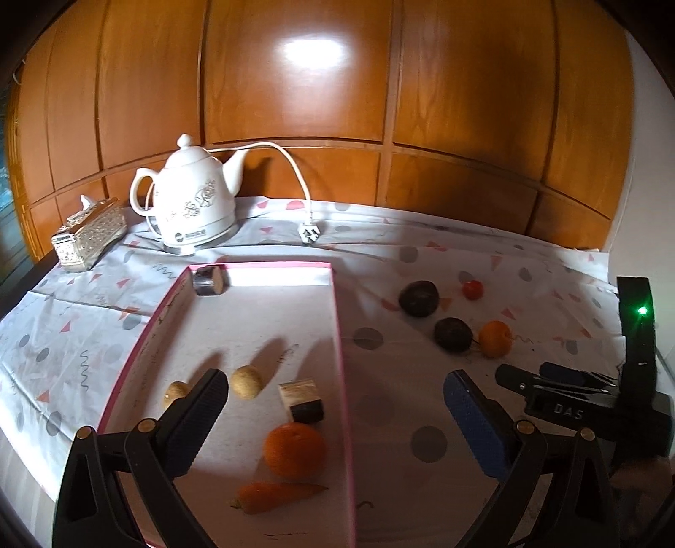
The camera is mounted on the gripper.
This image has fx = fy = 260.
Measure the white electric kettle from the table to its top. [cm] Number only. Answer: 15.5
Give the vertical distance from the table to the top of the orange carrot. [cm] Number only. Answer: 2.2
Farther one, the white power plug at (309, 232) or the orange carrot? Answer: white power plug
